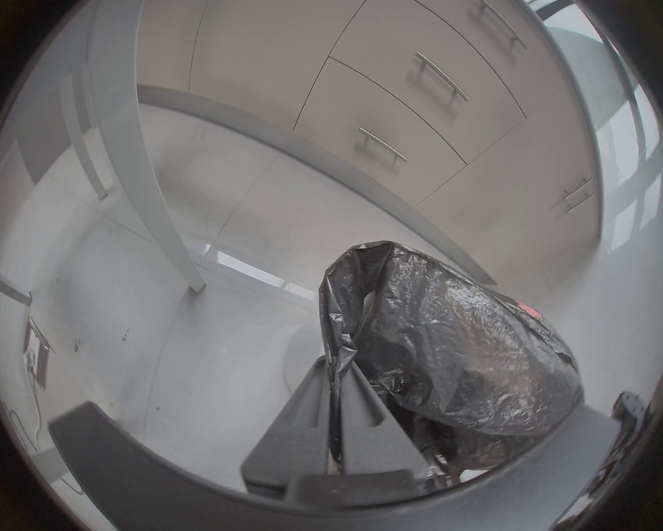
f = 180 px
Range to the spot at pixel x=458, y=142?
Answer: About 34.6 centimetres
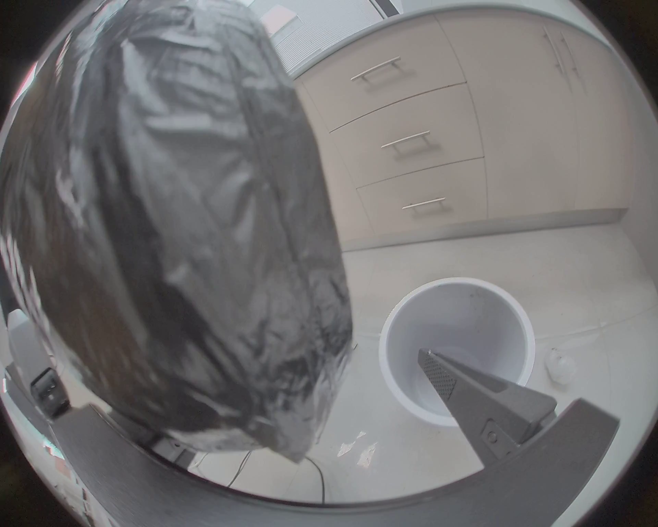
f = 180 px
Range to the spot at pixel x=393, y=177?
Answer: About 55.3 centimetres
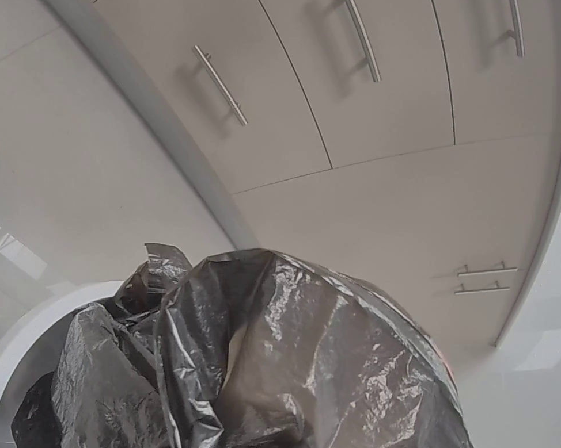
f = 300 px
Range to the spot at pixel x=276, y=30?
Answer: About 42.5 centimetres
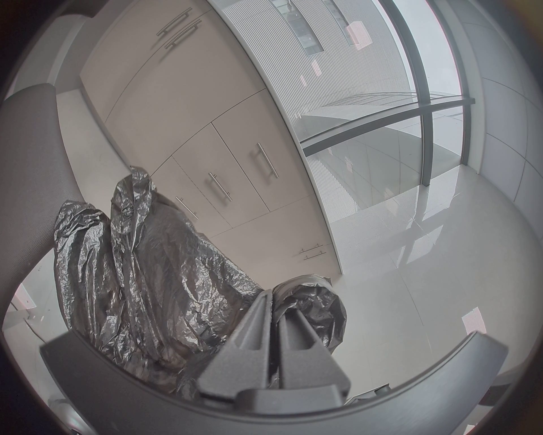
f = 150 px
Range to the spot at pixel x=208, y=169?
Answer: About 55.0 centimetres
